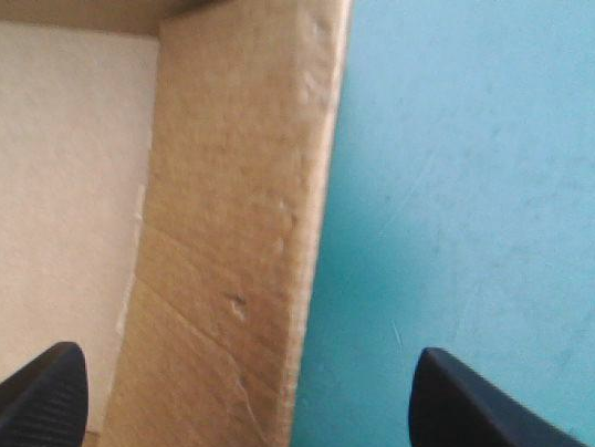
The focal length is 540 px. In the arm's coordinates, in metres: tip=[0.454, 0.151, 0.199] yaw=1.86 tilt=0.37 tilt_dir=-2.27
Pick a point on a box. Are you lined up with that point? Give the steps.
Box: pixel (34, 231)
Going straight down, the gripper lands at: (299, 304)
Gap right in the image ≈ -0.117 m
Gap up in the image ≈ 0.028 m
Image right, in the arm's axes = (cos(yaw), sin(yaw)) = (cos(1.86), sin(1.86)) = (-0.285, 0.958)
Image up, in the arm's axes = (-sin(yaw), cos(yaw)) = (-0.958, -0.285)
Move = gap right * image right + gap up * image up = -0.117 * (-0.285, 0.958) + 0.028 * (-0.958, -0.285) = (0.007, -0.120) m
Goal = tip + move = (0.454, 0.151) + (0.007, -0.120) = (0.461, 0.031) m
Length of the move = sqrt(0.007^2 + (-0.120)^2) = 0.120 m
Lined up (within 0.02 m)? 0.120 >= 0.02, so no
